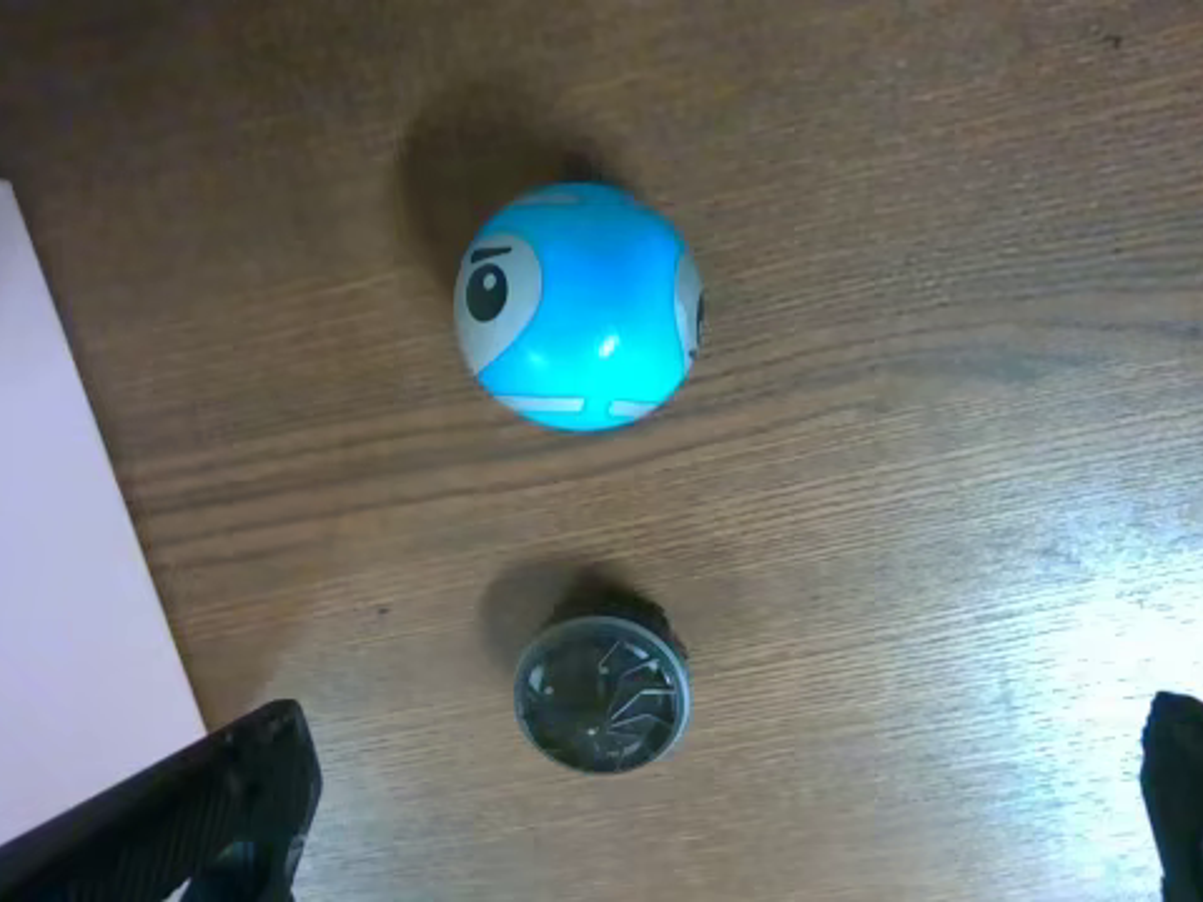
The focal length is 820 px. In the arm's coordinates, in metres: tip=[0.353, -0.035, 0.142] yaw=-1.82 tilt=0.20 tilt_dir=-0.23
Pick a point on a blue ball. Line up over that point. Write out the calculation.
Blue ball: at (577, 296)
Where the gripper would land: (711, 450)
Error right in the picture ≈ -0.029 m
Error up in the picture ≈ 0.048 m
Picture right, in the arm's axes = (cos(yaw), sin(yaw)) = (cos(-1.82), sin(-1.82)) = (-0.247, -0.969)
Picture up, in the arm's axes = (-sin(yaw), cos(yaw)) = (0.969, -0.247)
Move = error right × picture right + error up × picture up = -0.029 × (-0.247, -0.969) + 0.048 × (0.969, -0.247) = (0.054, 0.016) m
New position = tip + move = (0.353, -0.035) + (0.054, 0.016) = (0.407, -0.019) m
Distance to move = √(0.054² + 0.016²) = 0.056 m
Lined up before the move (within 0.02 m)? 0.056 ≥ 0.02, so no
